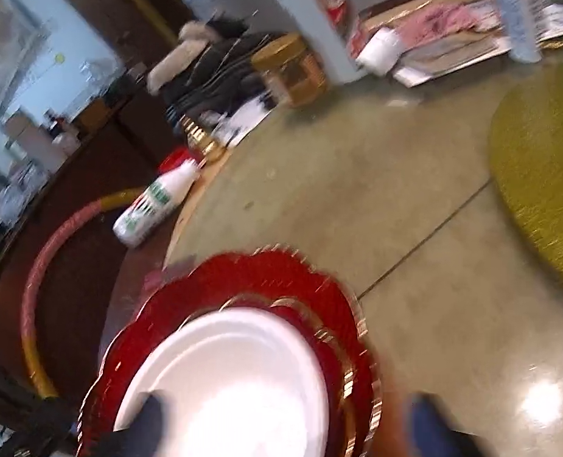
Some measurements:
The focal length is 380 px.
Prompt: Distance from camera: which is greater, the point at [54, 368] or the point at [445, 34]?
Response: The farther one is the point at [54, 368].

Prompt: Now determine: the point at [428, 369] or the point at [291, 168], which is farther from the camera?
Response: The point at [291, 168] is more distant.

Prompt: how about the point at [322, 125], is it farther than 70 cm from the camera
Return a boolean.
Response: false

Prompt: Camera-to-point at [113, 177] range?
Response: The point at [113, 177] sits about 119.9 cm away.

